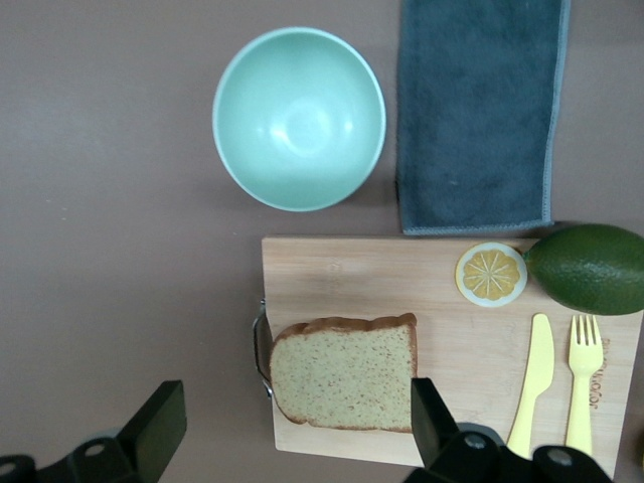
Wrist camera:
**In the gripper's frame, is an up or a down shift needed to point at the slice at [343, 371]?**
For pointing at the slice at [343, 371], the required vertical shift in gripper coordinates is down.

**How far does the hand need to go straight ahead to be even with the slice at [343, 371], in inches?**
7.7 inches in the pointing direction.

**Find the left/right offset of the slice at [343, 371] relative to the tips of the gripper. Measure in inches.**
It's 1.2 inches to the right.

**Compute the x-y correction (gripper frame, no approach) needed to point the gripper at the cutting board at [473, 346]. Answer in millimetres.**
It's 149 millimetres to the right and 57 millimetres down in the gripper's frame.

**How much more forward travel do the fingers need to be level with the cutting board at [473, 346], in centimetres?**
Still 18.5 centimetres.

